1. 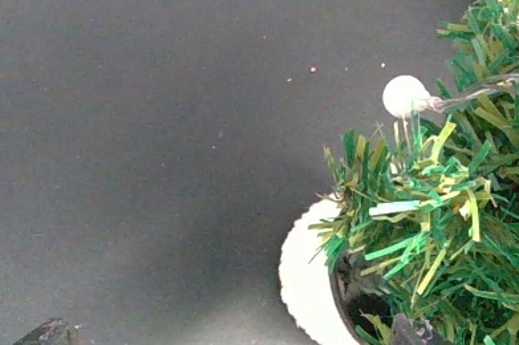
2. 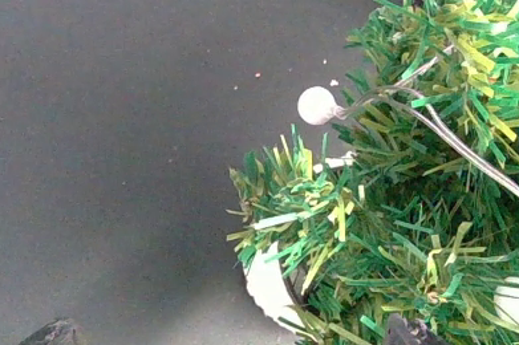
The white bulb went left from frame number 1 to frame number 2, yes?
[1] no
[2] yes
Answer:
[2] yes
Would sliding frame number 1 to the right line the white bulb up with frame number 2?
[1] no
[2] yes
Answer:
[1] no
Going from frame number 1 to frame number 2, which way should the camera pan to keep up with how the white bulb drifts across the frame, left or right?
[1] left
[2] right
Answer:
[1] left
